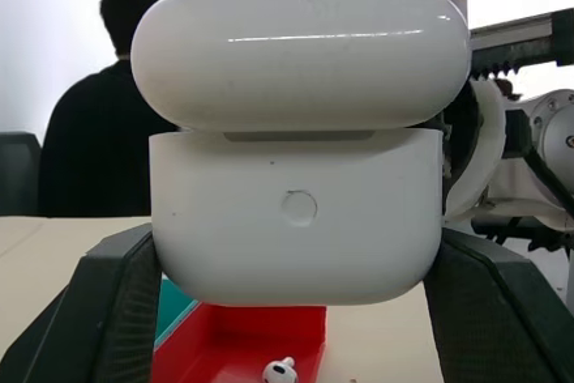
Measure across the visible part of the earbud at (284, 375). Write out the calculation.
Actual size ≈ 2.0 cm
Endpoints: (264, 375), (296, 375)
Size in pixels = 296 - 264 = 32 px
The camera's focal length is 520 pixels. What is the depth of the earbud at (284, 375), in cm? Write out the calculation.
Depth = focal length * actual size / size in pixels = 520 * 2.0 / 32 = 32.5 cm
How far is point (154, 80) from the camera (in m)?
0.08
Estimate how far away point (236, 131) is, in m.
0.08
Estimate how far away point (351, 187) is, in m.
0.08
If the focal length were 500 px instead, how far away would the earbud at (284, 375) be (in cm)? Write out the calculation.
Depth = focal length * actual size / size in pixels = 500 * 2.0 / 32 = 31.2 cm
